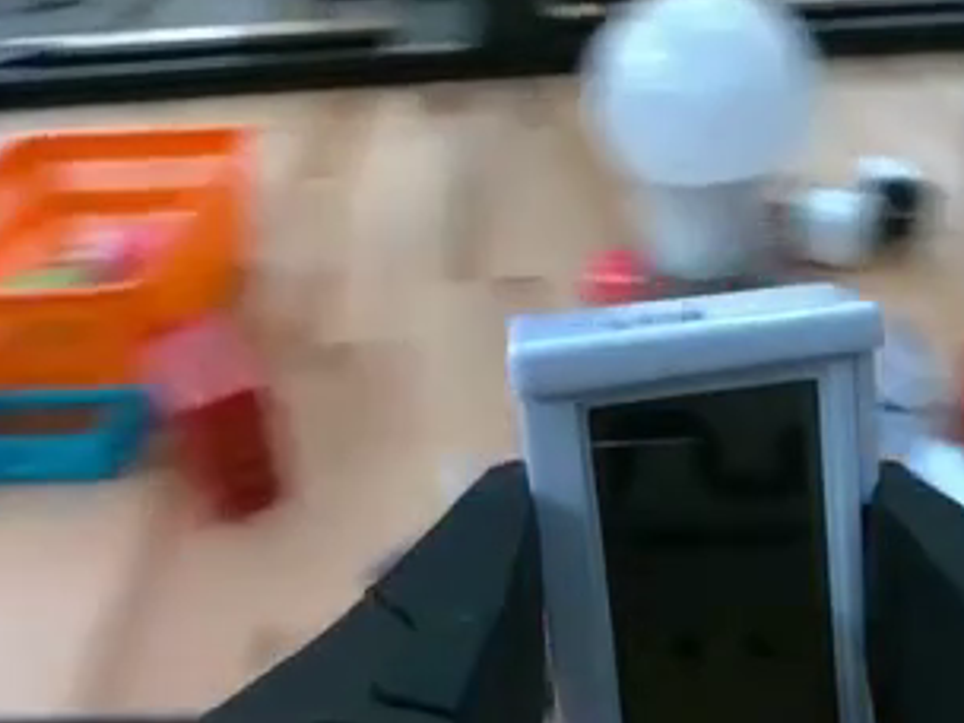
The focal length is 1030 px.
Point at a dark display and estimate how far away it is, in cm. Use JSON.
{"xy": [708, 474], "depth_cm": 9.0}
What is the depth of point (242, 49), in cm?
71.4
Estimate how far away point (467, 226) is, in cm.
50.5
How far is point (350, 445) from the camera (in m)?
0.355
